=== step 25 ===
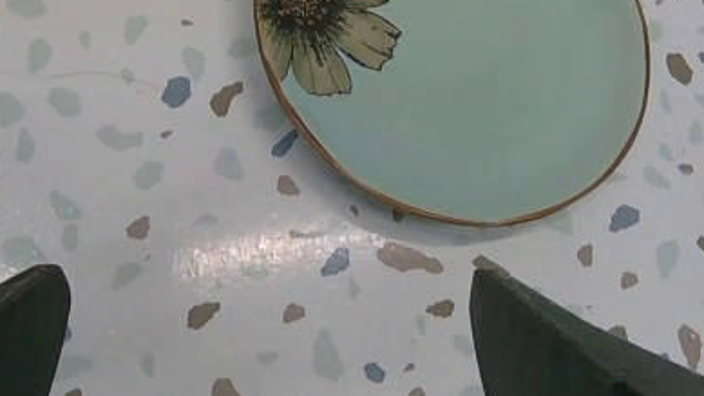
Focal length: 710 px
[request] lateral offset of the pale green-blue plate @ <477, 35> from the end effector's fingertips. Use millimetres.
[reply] Right 96 mm
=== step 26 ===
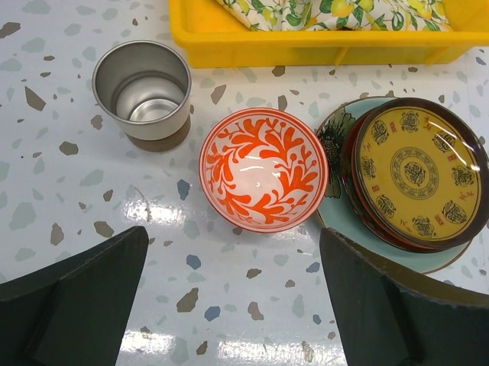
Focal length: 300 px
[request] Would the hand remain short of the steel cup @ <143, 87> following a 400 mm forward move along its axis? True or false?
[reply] False
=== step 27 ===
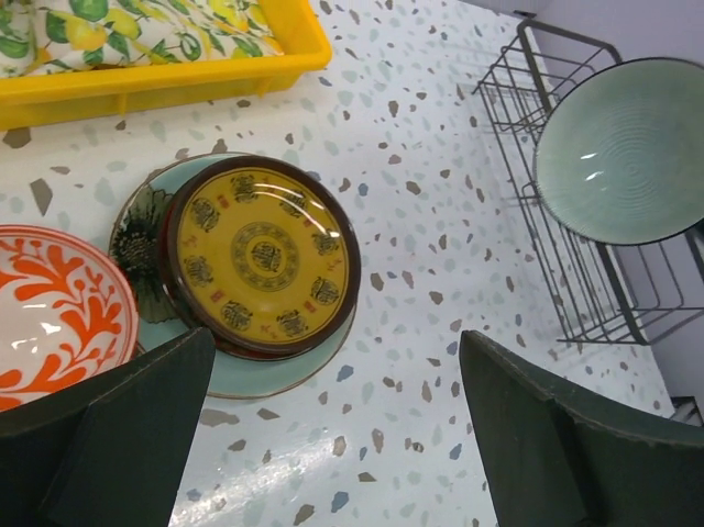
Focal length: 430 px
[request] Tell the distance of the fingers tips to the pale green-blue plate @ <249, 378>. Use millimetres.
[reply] ~188 mm
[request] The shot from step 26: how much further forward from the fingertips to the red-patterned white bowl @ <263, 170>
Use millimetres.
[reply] ~134 mm
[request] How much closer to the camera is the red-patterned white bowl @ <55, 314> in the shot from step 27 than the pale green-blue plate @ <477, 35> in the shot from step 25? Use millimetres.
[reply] 91 mm
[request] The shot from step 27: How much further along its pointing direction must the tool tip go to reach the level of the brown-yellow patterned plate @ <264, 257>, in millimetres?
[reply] ~140 mm
